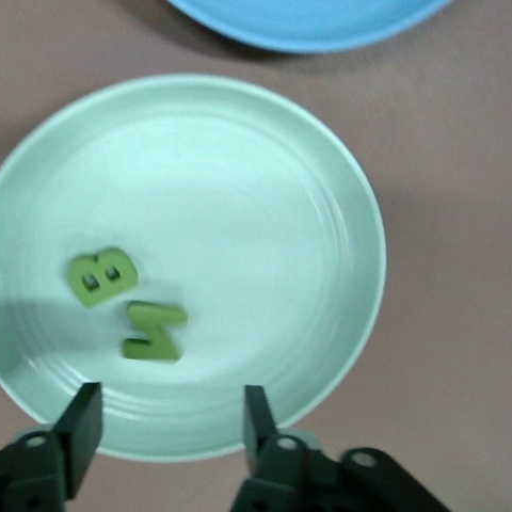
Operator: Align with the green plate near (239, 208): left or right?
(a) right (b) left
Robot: (a) right
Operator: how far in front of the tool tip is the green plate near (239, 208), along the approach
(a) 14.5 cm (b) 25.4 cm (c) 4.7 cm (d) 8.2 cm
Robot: (c) 4.7 cm
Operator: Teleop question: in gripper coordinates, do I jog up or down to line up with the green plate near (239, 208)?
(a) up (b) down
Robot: (a) up
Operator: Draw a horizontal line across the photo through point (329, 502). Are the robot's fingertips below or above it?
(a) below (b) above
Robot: (b) above
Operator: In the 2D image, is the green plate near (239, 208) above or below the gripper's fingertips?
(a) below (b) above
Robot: (b) above
